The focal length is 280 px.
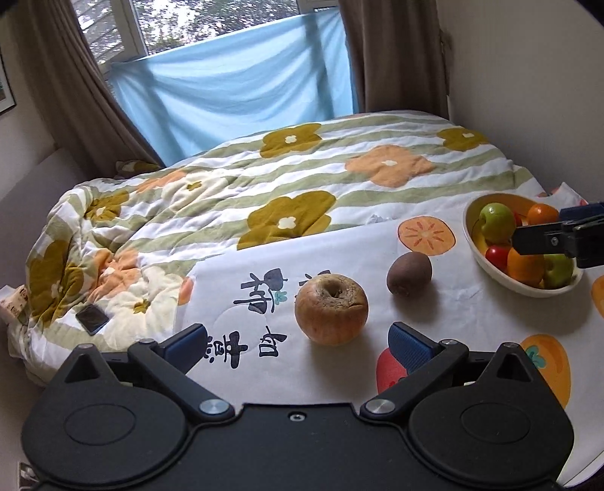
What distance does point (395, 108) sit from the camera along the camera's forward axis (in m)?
1.332

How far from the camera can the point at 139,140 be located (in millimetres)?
1353

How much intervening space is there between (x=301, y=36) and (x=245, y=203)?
1081 millimetres

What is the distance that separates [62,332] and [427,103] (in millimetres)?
1946

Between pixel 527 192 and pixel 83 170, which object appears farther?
pixel 83 170

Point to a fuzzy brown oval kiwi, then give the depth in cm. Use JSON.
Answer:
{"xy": [409, 272], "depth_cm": 29.5}

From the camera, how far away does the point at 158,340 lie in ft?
1.839

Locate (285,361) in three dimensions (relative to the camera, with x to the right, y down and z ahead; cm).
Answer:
(-1.2, 10.6, 28.7)

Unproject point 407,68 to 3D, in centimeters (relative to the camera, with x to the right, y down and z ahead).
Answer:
(59.0, -103.6, 116.7)

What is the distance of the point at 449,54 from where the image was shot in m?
1.008

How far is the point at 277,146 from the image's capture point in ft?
3.724

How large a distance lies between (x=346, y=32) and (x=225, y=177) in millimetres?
1010

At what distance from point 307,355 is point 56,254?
0.925m

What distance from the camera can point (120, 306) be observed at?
26.57 inches

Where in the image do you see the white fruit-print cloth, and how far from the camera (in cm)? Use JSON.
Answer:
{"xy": [339, 377], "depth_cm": 26.3}

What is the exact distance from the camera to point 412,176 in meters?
0.812

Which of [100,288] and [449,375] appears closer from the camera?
[449,375]

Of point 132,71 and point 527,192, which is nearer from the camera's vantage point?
point 527,192

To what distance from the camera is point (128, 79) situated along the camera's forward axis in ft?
3.714
